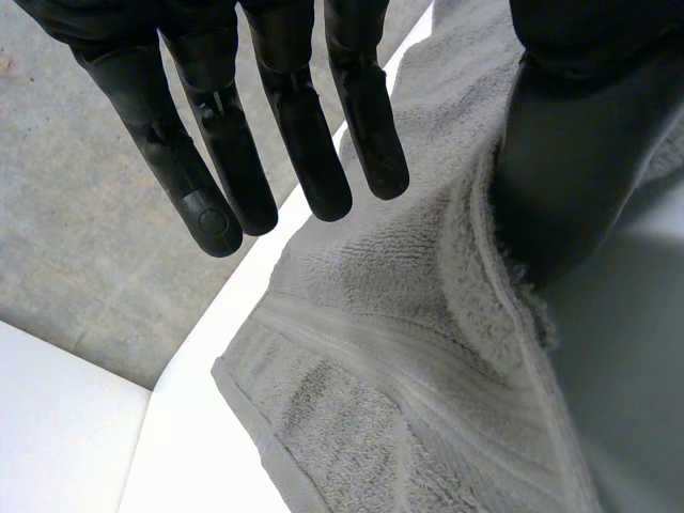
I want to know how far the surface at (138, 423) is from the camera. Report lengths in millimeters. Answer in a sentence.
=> The surface at (138, 423) appears at a camera distance of 607 millimeters.
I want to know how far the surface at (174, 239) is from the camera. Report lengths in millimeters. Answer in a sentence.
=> The surface at (174, 239) appears at a camera distance of 660 millimeters.
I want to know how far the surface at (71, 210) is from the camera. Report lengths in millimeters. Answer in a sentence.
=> The surface at (71, 210) appears at a camera distance of 610 millimeters.
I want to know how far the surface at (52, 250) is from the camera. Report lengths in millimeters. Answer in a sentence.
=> The surface at (52, 250) appears at a camera distance of 617 millimeters.
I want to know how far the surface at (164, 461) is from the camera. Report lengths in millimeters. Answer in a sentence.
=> The surface at (164, 461) appears at a camera distance of 430 millimeters.
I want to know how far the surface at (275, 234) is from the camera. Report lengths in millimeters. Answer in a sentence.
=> The surface at (275, 234) appears at a camera distance of 627 millimeters.
